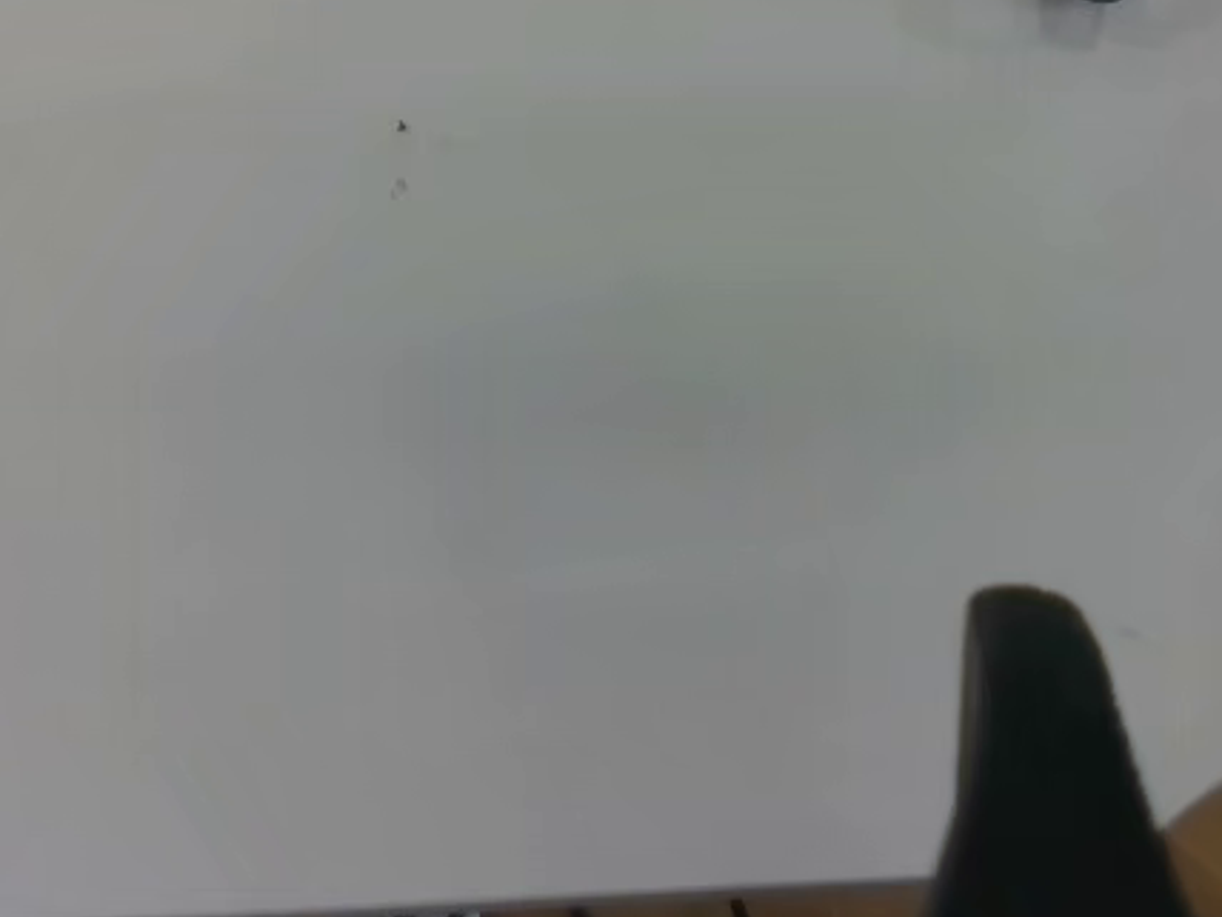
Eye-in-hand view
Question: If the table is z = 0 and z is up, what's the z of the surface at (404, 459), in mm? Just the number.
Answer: 0

